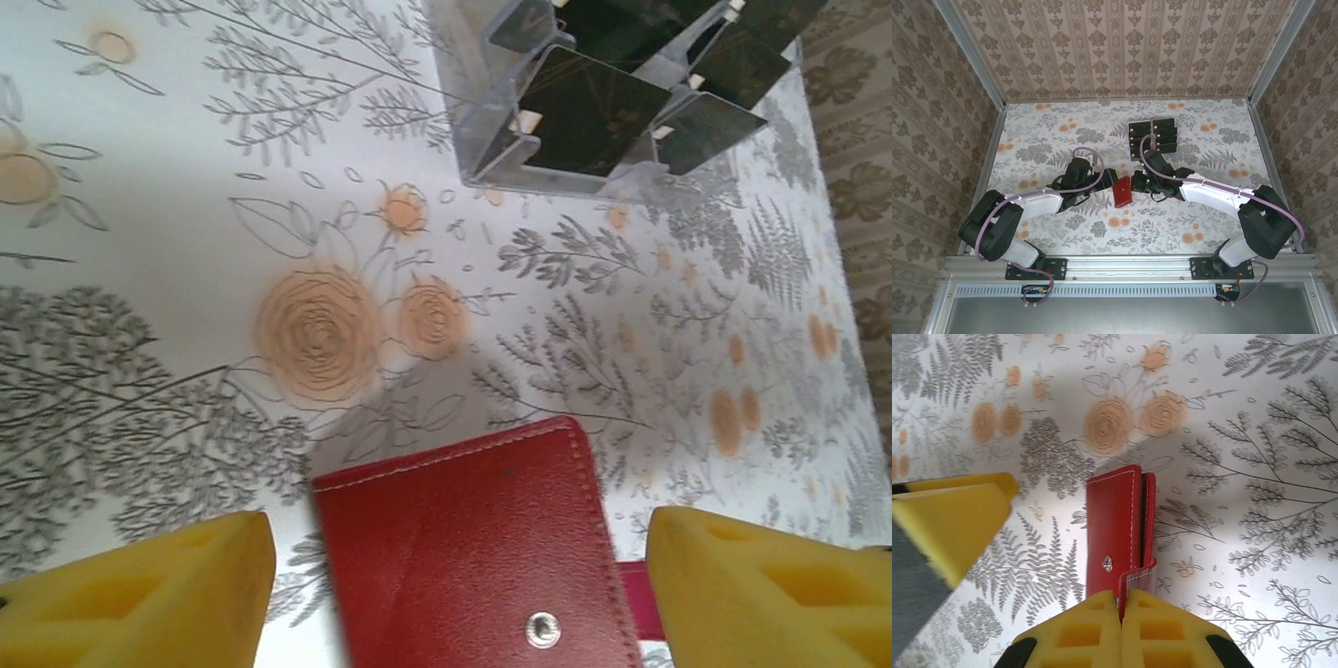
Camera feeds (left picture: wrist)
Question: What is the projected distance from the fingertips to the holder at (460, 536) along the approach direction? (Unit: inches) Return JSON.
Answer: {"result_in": 1.4}

